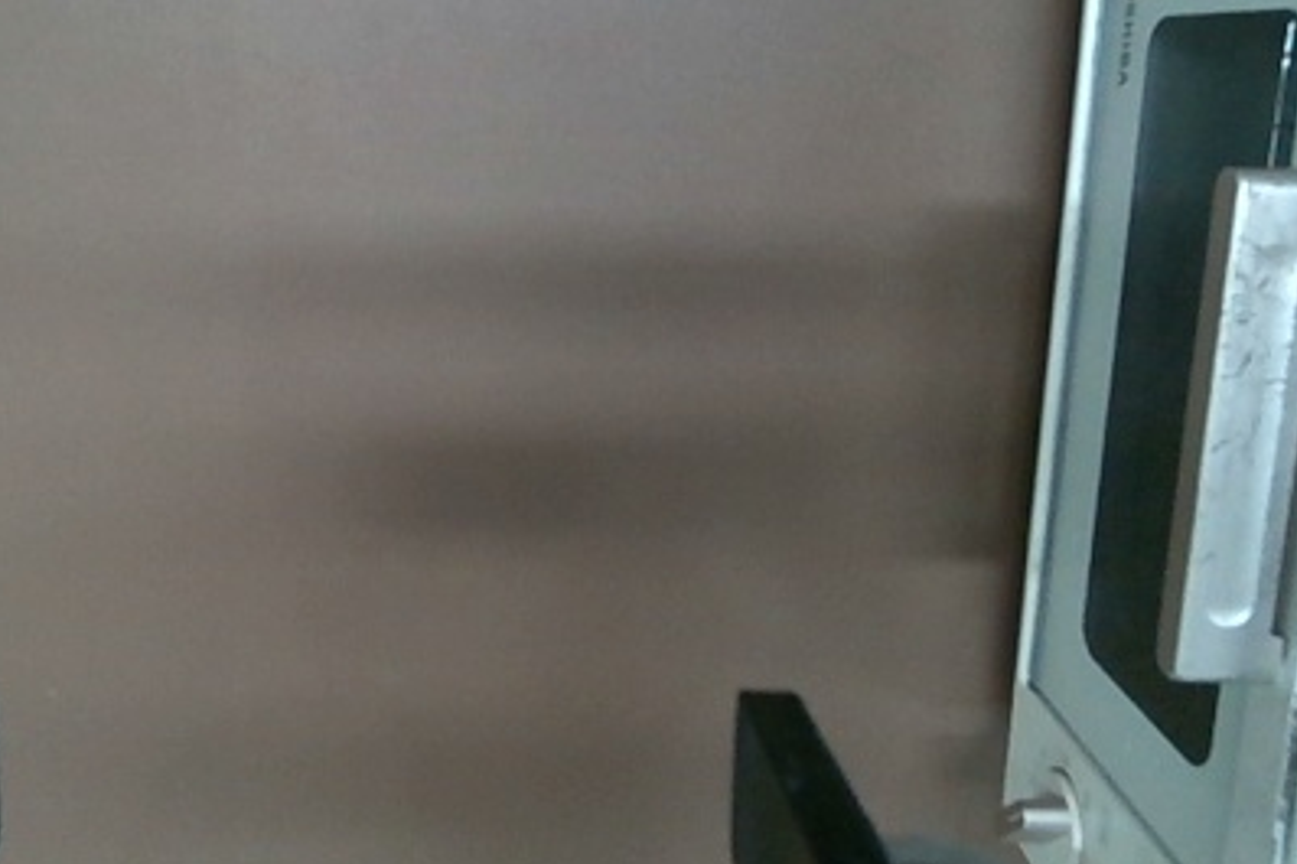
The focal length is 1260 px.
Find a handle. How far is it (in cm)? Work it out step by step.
Position in the image: (1275, 216)
Edges: (1217, 678), (1286, 171)
Apparent size = √((1286 - 1217)² + (678 - 171)²) = 512 px
Actual size ≈ 13.2 cm
Distance from the camera = focal length × actual size / apparent size = 1260 × 13.2 / 512 = 32.5 cm
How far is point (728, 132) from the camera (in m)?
0.495
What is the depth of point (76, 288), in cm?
51.1
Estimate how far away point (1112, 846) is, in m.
0.414
